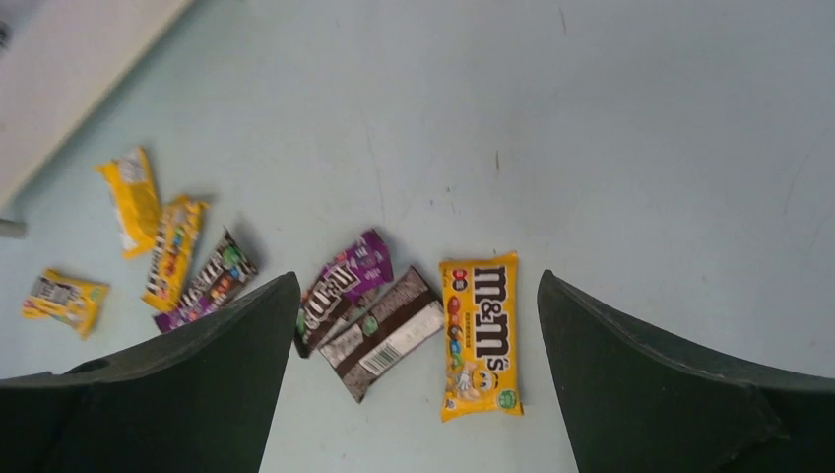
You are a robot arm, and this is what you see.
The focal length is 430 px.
Q1. Hit the yellow candy bag at pixel (178,232) from its left side, as seen in the image: would it move toward the picture's middle?
[A] no
[B] yes
A1. [B] yes

Q2. Should the camera swing left or right to bring the yellow candy bag at pixel (178,232) toward the centre of the view?
[A] right
[B] left
A2. [B] left

Q3. Should someone push the yellow packet at pixel (480,281) rightward, as the camera sees it, to bring it within the gripper's reach?
[A] yes
[B] no
A3. [B] no

